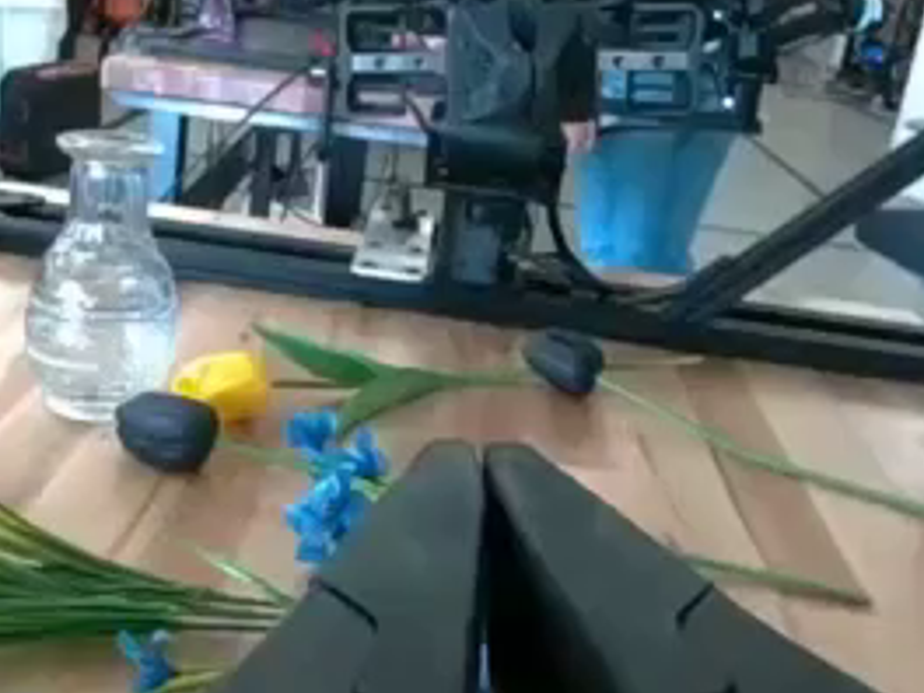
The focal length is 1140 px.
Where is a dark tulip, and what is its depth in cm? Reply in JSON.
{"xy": [162, 421], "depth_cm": 50.8}
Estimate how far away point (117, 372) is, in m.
0.549
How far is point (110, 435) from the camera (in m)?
0.542
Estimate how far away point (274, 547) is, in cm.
46.6
